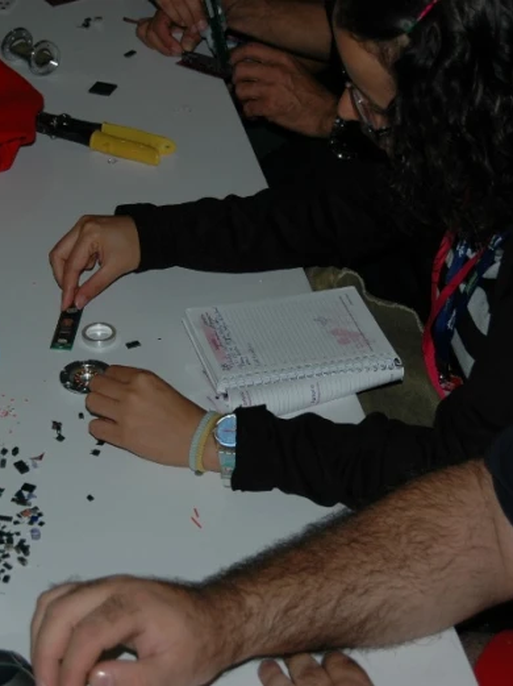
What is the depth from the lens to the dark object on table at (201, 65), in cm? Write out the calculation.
Edges: (181, 56), (231, 73)
Physical size across the view ≈ 9.6 cm
Size in the image = √((231 − 181)² + (73 − 56)²) = 53 px
Focal length ≈ 1040 px
Distance from the camera = focal length × physical size ÷ size in the image = 1040 × 9.6 ÷ 53 = 188.4 cm
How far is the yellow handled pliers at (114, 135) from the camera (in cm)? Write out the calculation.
Edges: (36, 119), (173, 151)
Physical size across the view ≈ 22.5 cm
Size in the image = √((173 − 36)² + (151 − 119)²) = 141 px
Distance from the camera = focal length × physical size ÷ size in the image = 1040 × 22.5 ÷ 141 = 166.0 cm
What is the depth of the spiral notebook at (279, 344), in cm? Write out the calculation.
Edges: (203, 367), (389, 342)
Physical size across the view ≈ 23.7 cm
Size in the image = √((389 − 203)² + (367 − 342)²) = 188 px
Distance from the camera = focal length × physical size ÷ size in the image = 1040 × 23.7 ÷ 188 = 131.1 cm
